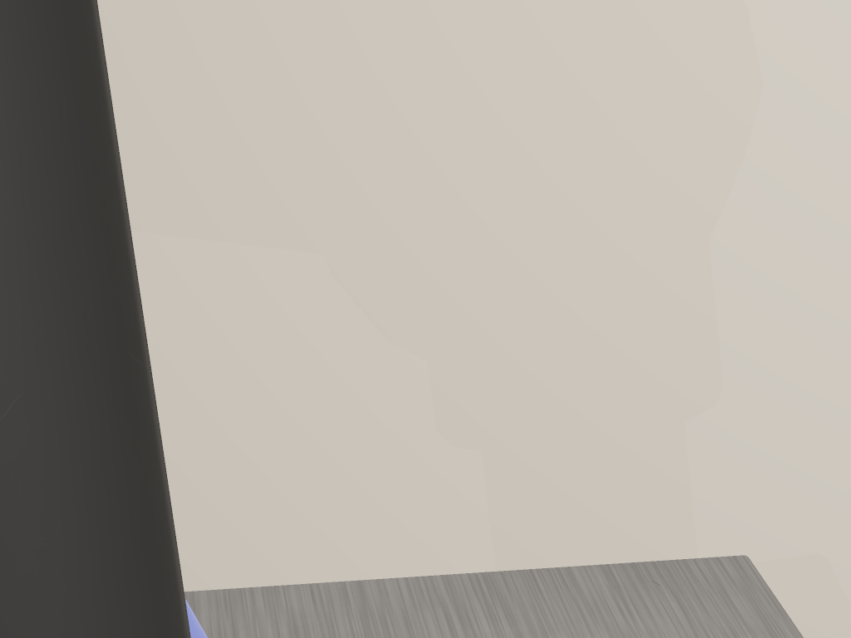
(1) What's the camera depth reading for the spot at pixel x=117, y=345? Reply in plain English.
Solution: Looks like 0.47 m.
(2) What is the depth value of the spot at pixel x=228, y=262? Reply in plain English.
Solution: Roughly 2.81 m.
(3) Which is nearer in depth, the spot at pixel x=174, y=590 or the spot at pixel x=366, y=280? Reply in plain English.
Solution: Closer: the spot at pixel x=174, y=590
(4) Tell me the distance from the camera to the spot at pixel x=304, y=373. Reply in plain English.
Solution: I'd say 2.82 m.
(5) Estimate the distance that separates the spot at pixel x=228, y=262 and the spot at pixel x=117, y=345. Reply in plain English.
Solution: roughly 2.34 m
